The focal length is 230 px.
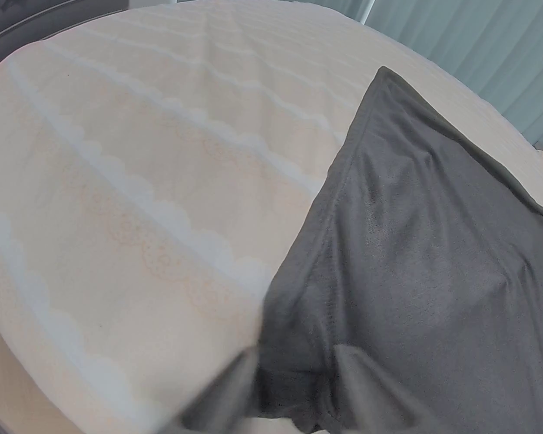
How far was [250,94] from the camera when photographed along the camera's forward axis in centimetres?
20.3

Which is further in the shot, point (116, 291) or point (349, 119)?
point (349, 119)

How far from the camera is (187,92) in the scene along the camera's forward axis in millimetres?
189

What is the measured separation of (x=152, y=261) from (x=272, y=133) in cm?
12.6

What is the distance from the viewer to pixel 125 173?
12.8 cm

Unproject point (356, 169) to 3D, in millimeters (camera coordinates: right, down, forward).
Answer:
(72, -42, 183)

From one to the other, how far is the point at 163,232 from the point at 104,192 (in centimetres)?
4.8

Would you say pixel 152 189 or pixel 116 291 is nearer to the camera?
pixel 116 291

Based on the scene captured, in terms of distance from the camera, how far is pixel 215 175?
0.457 feet

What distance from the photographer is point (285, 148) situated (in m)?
0.166

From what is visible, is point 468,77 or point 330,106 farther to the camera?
point 468,77

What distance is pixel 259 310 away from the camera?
10.1cm

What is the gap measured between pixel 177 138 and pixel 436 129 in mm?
338

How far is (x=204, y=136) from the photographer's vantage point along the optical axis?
0.157 m

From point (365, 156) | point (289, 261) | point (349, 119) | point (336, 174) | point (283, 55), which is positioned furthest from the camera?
point (283, 55)

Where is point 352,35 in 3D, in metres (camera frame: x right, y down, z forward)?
(0.224, -0.546, 0.541)

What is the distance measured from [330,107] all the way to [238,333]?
0.737 ft

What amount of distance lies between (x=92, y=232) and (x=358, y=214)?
166 millimetres

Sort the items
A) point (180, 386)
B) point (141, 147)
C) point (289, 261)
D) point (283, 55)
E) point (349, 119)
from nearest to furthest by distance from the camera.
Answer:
point (180, 386), point (289, 261), point (141, 147), point (349, 119), point (283, 55)

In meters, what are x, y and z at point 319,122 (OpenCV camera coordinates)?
(0.043, -0.088, 0.198)

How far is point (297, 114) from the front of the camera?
19.8cm

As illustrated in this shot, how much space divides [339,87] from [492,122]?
2.324ft

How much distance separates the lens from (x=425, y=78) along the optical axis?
477 mm
